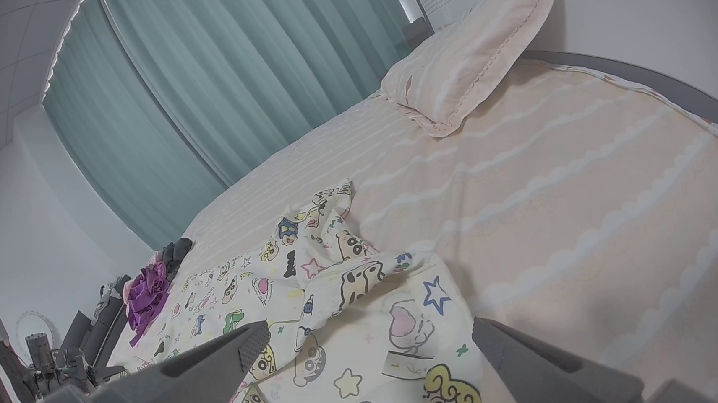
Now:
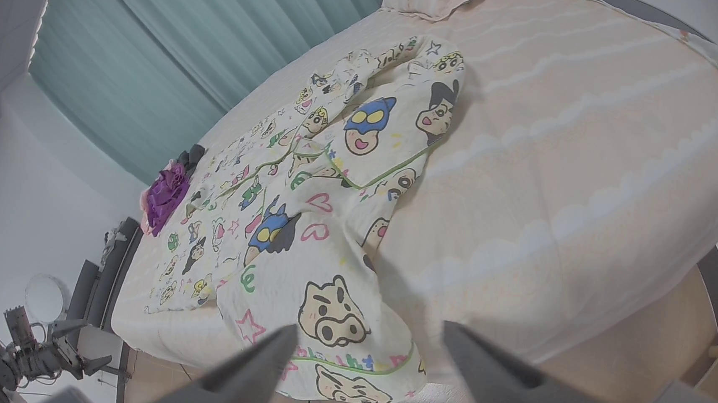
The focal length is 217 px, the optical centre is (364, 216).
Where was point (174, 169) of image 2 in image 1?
[157, 268]
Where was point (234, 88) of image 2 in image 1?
[235, 162]
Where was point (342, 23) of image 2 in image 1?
[342, 102]
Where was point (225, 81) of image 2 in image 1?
[225, 155]
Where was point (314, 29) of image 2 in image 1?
[314, 108]
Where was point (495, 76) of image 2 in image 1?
hidden
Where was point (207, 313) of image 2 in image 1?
out of view
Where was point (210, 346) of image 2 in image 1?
out of view
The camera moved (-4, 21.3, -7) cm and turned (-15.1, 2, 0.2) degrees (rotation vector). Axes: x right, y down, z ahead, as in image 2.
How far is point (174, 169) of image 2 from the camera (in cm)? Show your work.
Match in image 1: (157, 268)
Lens distortion: too large to triangulate
Depth ≈ 64.6 cm
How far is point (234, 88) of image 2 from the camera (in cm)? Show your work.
Match in image 1: (235, 162)
Lens distortion: too large to triangulate
Depth ≈ 136.6 cm
